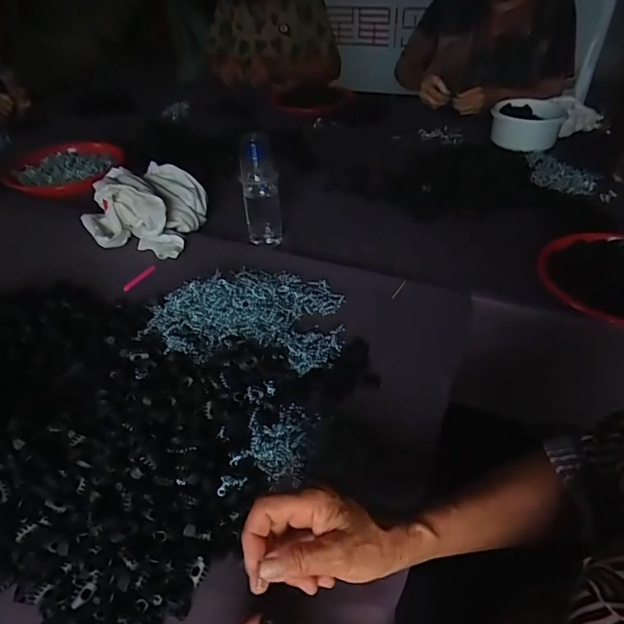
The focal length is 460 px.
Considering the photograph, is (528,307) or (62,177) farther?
(62,177)

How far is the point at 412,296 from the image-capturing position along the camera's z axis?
0.669 metres

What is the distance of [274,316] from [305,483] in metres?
0.237

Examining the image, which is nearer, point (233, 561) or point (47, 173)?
point (233, 561)

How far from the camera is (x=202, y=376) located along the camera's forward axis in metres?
0.511

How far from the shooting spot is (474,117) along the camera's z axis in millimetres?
1177

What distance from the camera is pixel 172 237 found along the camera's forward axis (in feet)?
2.528

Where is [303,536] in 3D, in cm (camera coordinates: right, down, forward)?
(-0.6, 16.8, 34.4)

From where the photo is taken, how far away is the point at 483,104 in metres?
1.159

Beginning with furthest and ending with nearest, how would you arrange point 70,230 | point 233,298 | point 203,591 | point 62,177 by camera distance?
point 62,177 → point 70,230 → point 233,298 → point 203,591

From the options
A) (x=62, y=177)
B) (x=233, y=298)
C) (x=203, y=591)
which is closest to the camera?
(x=203, y=591)

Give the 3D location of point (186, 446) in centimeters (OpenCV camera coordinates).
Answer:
(-12.6, 13.5, 46.2)

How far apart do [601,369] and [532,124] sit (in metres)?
0.605

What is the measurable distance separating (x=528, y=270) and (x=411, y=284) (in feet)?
1.036

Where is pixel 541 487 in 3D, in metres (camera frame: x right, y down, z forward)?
(0.183, 0.140, 0.367)

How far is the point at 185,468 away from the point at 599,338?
554mm

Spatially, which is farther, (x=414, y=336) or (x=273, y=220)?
(x=273, y=220)

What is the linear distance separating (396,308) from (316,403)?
21.4cm

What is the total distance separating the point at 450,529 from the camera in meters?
0.349

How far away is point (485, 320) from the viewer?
645mm

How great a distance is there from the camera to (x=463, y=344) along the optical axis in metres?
0.648

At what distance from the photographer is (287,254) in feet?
2.508

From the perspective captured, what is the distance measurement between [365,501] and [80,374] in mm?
359
